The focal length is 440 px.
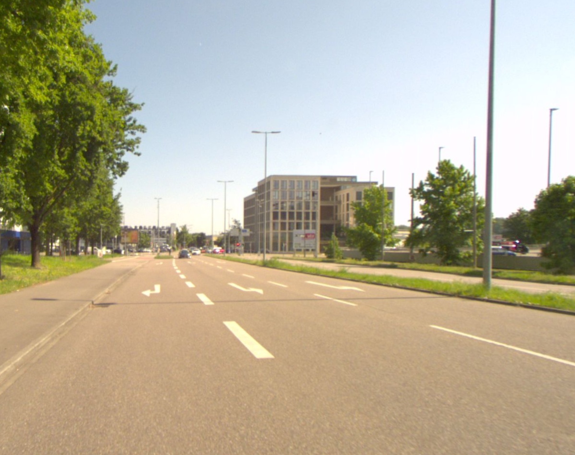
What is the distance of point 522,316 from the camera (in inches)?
469

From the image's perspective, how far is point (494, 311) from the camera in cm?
1254

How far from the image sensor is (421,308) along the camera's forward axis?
1270 cm

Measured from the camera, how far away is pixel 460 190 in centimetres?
4951

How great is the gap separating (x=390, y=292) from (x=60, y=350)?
12752 millimetres

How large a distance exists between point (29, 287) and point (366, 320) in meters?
12.0

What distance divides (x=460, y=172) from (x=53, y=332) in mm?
46535

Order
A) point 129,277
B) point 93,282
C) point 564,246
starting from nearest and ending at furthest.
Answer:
point 93,282 → point 129,277 → point 564,246

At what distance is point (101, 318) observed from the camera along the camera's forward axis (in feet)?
32.7

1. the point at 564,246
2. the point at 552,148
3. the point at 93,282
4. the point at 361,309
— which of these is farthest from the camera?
the point at 552,148

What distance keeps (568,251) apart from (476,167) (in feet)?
37.3

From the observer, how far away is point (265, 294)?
615 inches

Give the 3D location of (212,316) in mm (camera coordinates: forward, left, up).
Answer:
(10744, 1928, -2193)

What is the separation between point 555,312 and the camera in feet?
38.6

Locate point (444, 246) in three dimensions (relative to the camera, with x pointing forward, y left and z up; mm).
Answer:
(52175, -14836, -2124)

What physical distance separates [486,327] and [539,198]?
102 ft

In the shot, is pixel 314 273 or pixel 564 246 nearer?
pixel 314 273

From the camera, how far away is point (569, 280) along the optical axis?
29.5m

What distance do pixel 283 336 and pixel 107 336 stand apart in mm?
3357

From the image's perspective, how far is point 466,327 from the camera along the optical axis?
9.96 metres

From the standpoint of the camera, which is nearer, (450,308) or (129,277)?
(450,308)

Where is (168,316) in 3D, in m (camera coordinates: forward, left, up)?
(10.48, 3.00, -2.20)

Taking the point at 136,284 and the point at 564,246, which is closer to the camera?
the point at 136,284
